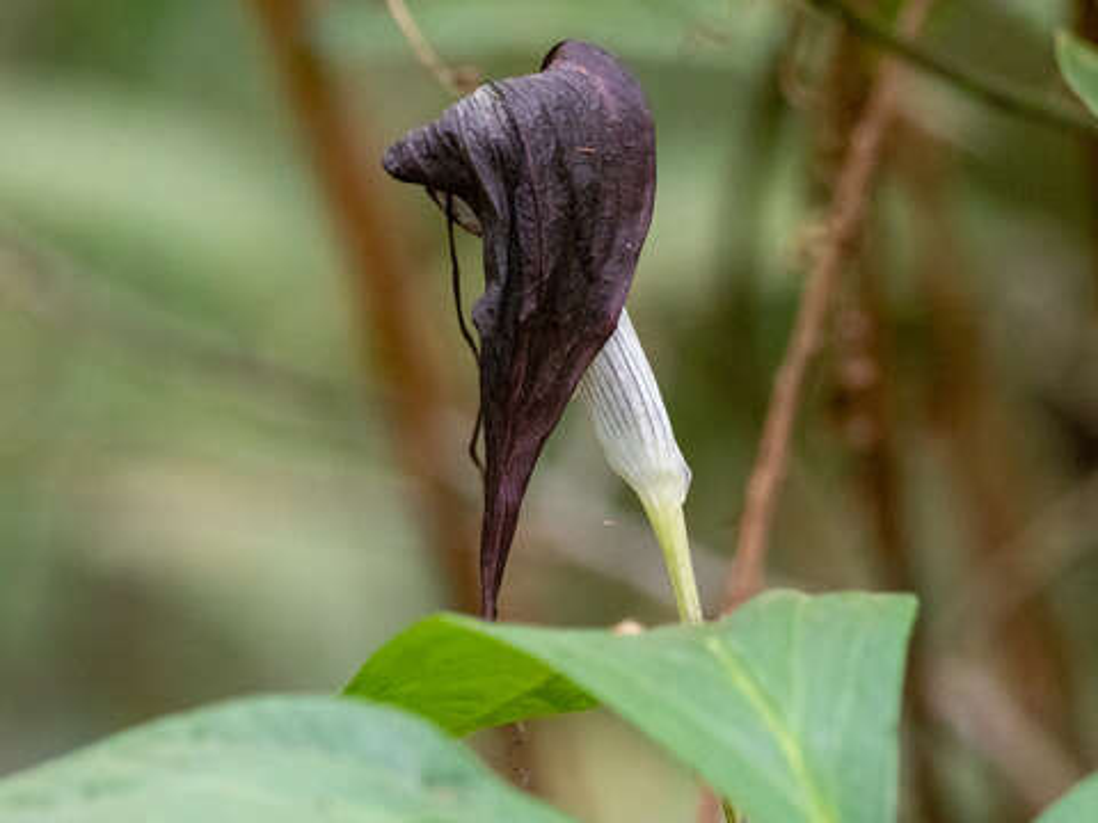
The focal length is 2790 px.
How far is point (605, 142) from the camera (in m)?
0.593
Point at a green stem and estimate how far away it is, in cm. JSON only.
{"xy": [675, 556], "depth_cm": 61.9}
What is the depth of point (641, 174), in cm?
59.9
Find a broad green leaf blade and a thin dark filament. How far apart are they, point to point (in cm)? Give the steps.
Broad green leaf blade: pixel (463, 677), depth: about 58.3 cm
Thin dark filament: pixel (465, 328), depth: about 62.8 cm
Gap in the image plane: about 7.4 cm
Depth gap = 62.8 - 58.3 = 4.5 cm
Total distance = sqrt(gap in the image plane^2 + depth gap^2) = sqrt(7.4^2 + 4.5^2) = 8.7 cm
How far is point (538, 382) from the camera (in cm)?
60.6
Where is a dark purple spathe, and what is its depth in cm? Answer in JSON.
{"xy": [540, 248], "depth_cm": 59.6}
